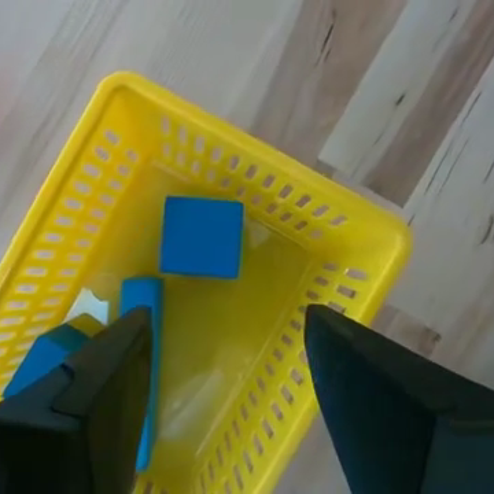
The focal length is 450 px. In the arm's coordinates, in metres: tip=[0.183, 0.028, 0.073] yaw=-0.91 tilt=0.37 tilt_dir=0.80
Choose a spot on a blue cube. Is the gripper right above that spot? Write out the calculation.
Blue cube: pixel (202, 236)
Going straight down, the gripper lands at: (228, 297)
Offset right in the picture ≈ -0.010 m
Offset up in the picture ≈ 0.026 m
Picture right, in the arm's axes = (cos(yaw), sin(yaw)) = (cos(-0.91), sin(-0.91)) = (0.614, -0.790)
Picture up, in the arm's axes = (-sin(yaw), cos(yaw)) = (0.790, 0.614)
Move = offset right * picture right + offset up * picture up = -0.010 * (0.614, -0.790) + 0.026 * (0.790, 0.614) = (0.014, 0.024) m
Target = tip + move = (0.183, 0.028) + (0.014, 0.024) = (0.197, 0.052) m
Length of the move = sqrt(0.014^2 + 0.024^2) = 0.028 m
Lined up (within 0.02 m)? 0.028 >= 0.02, so no
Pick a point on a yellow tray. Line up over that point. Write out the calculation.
Yellow tray: pixel (354, 225)
Going straight down, the gripper lands at: (228, 297)
Offset right in the picture ≈ 0.042 m
Offset up in the picture ≈ 0.028 m
Picture right, in the arm's axes = (cos(yaw), sin(yaw)) = (cos(-0.91), sin(-0.91)) = (0.614, -0.790)
Picture up, in the arm's axes = (-sin(yaw), cos(yaw)) = (0.790, 0.614)
Move = offset right * picture right + offset up * picture up = 0.042 * (0.614, -0.790) + 0.028 * (0.790, 0.614) = (0.048, -0.016) m
Target = tip + move = (0.183, 0.028) + (0.048, -0.016) = (0.231, 0.012) m
Length of the move = sqrt(0.048^2 + (-0.016)^2) = 0.051 m
Lined up before the move (within 0.02 m)? 0.051 >= 0.02, so no
